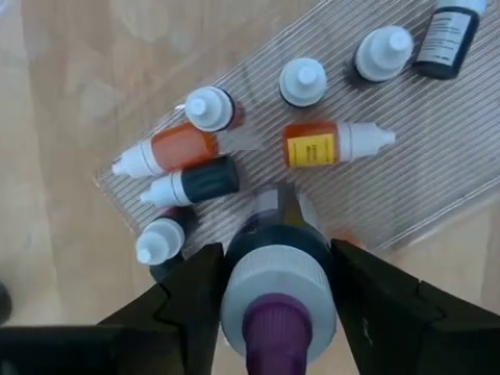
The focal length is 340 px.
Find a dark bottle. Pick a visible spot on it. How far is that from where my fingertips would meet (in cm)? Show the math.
Where the fingertips would meet: at (273, 250), depth ≈ 11.0 cm
Dark bottle: at (455, 19), depth ≈ 13.2 cm
Ahead = object depth - fingertip depth = 13.2 - 11.0 = 2.2 cm
Right of the fingertips ≈ 7.4 cm
Down from the fingertips ≈ -8.7 cm
Total distance = sqrt(ahead^2 + right^2 + down^2) = sqrt(2.2^2 + 7.4^2 + (-8.7)^2) = 11.6 cm
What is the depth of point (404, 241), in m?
0.17
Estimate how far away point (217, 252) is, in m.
0.10
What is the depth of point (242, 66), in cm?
16.2
